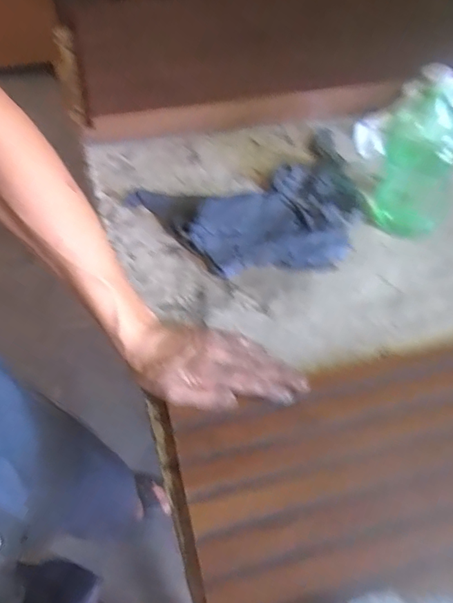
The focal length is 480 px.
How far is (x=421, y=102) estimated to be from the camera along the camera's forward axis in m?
0.515

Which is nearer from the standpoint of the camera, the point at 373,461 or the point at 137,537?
the point at 373,461

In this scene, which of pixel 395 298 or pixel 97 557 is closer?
pixel 395 298

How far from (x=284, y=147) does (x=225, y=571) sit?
57.1 centimetres

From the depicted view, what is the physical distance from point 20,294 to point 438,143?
51.07 inches

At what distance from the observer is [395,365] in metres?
0.499

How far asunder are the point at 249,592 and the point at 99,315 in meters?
0.264

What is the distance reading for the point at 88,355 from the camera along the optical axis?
1429 millimetres

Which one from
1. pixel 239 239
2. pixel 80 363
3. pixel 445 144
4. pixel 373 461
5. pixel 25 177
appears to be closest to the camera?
pixel 25 177

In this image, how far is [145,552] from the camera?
110.4cm

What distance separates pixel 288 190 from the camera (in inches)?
25.38

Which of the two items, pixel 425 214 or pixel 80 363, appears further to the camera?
pixel 80 363

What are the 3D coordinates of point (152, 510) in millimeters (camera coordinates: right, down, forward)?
(-175, 495, 1128)

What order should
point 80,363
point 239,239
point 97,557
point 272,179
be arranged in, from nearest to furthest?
point 239,239
point 272,179
point 97,557
point 80,363

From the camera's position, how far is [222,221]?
59.1 cm

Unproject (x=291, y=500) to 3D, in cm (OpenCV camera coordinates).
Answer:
(5.7, 17.3, 41.5)

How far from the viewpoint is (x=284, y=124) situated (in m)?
0.755

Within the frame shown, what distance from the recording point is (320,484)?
1.392ft

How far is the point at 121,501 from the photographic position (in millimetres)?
877

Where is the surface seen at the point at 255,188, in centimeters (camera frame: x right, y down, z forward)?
(3.9, -15.6, 65.6)

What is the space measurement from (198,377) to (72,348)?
42.75 inches

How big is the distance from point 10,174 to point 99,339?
1.120m

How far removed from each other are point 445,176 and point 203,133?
0.362 meters
